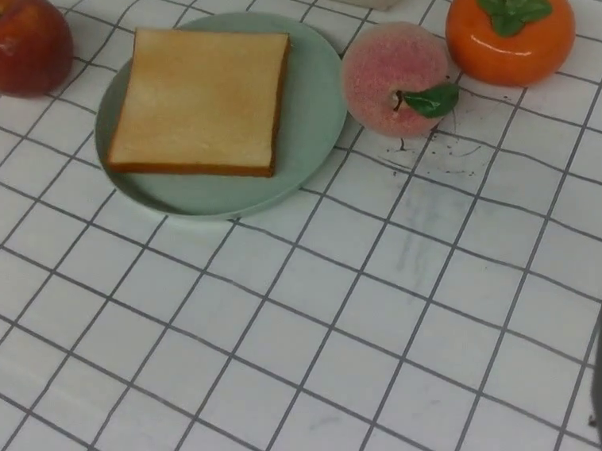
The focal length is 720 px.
The vertical direction in the picture that takes the plate at (204,198) to the slice is up.
Answer: to be horizontally centred in the photo, the plate at (204,198) moves right.
For horizontal centring in the image, the slice has to move to the right.
